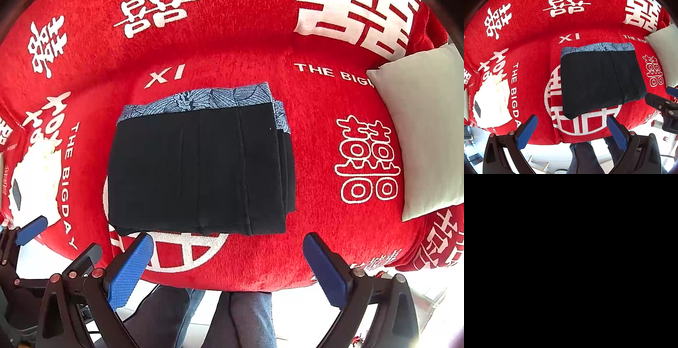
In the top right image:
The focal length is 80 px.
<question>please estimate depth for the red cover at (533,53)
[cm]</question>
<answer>33.7 centimeters</answer>
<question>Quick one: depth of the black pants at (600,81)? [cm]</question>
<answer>20.8 centimeters</answer>
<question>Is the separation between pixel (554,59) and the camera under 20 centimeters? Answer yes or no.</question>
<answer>no</answer>
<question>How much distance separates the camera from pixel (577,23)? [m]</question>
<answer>0.289 meters</answer>
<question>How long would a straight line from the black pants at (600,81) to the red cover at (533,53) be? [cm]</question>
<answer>32.7 centimeters</answer>
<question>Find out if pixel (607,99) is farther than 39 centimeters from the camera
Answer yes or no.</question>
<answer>no</answer>
